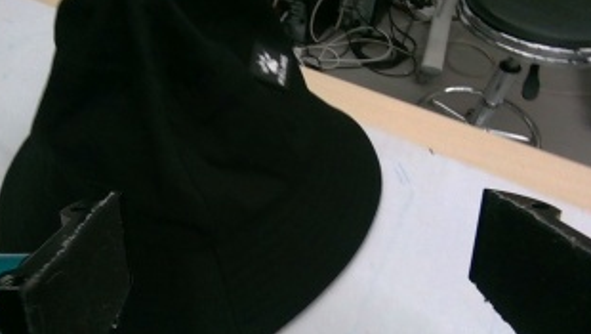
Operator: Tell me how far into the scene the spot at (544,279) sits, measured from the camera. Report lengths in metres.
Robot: Its depth is about 0.082 m.
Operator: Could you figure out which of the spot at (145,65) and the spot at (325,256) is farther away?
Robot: The spot at (325,256), it's more distant.
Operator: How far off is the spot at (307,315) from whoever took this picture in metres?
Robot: 0.242 m or so.
